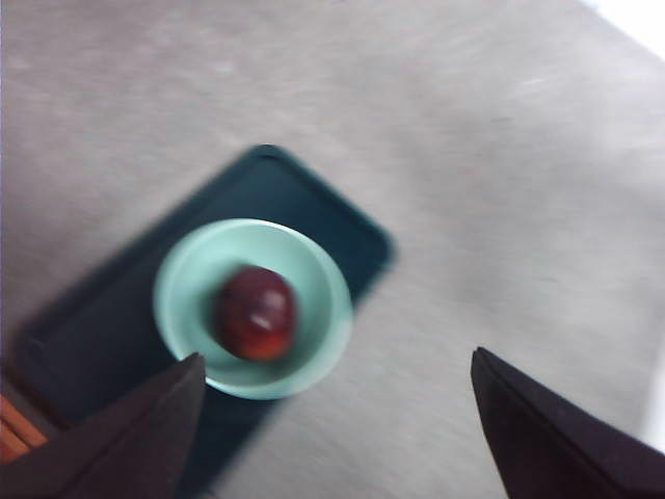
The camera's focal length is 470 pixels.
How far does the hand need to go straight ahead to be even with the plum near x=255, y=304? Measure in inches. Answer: 6.7
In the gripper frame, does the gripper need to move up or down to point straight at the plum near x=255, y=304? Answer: down
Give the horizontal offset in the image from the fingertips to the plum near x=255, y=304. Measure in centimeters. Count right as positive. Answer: -5.7
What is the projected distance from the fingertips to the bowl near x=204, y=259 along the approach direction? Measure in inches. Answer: 8.2
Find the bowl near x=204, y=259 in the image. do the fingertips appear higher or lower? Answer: lower
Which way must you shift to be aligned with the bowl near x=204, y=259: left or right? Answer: left
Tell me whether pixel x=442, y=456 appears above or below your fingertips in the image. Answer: below
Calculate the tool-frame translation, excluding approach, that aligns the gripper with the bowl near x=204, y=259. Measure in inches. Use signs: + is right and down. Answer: -3.9, 2.1
